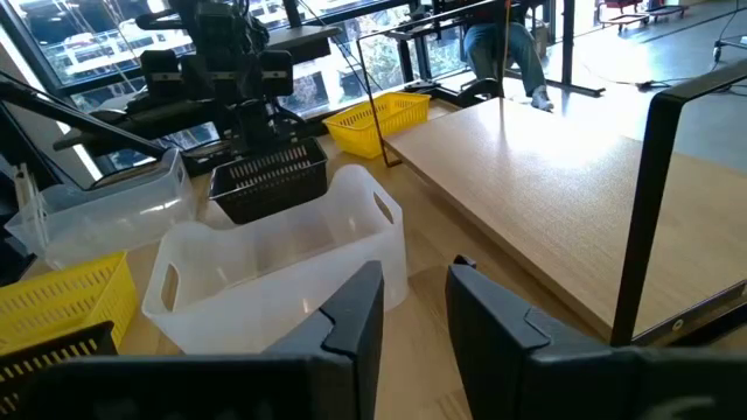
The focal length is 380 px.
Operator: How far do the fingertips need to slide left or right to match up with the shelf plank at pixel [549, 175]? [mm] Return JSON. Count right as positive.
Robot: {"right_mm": 156}
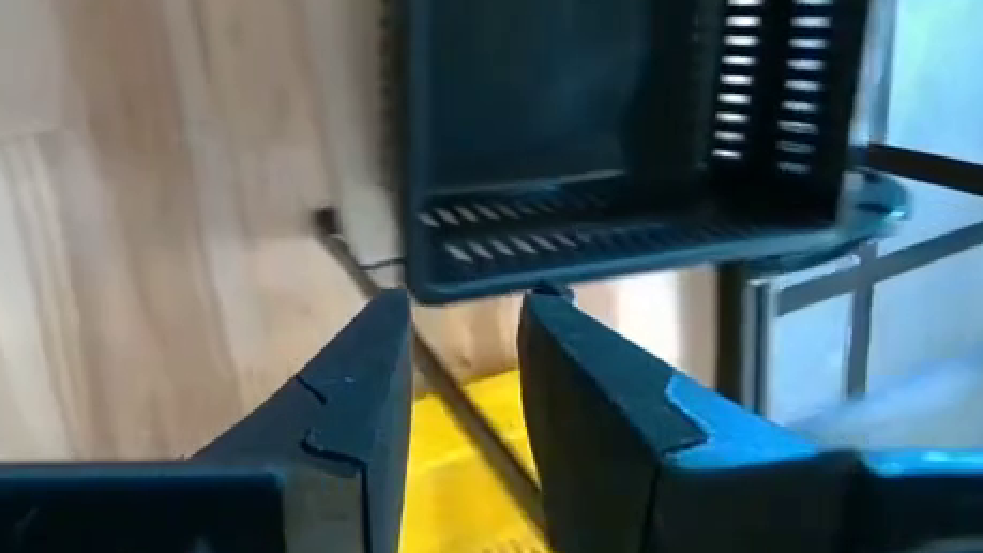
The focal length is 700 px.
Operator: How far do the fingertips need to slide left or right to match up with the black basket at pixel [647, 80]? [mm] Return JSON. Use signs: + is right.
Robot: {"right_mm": 83}
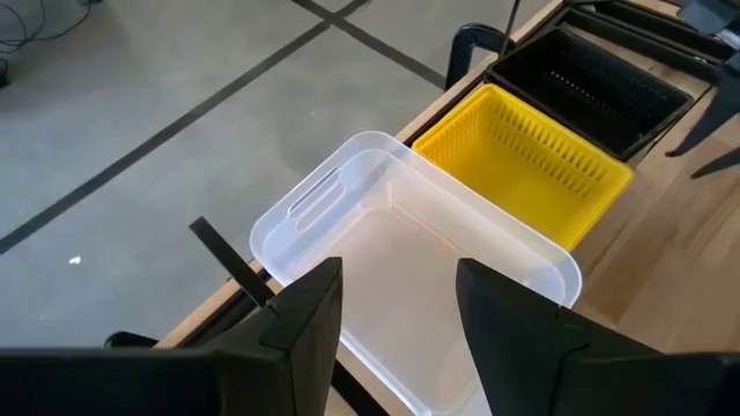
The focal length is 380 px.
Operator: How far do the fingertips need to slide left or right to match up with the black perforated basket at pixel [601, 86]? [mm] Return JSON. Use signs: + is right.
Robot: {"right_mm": 254}
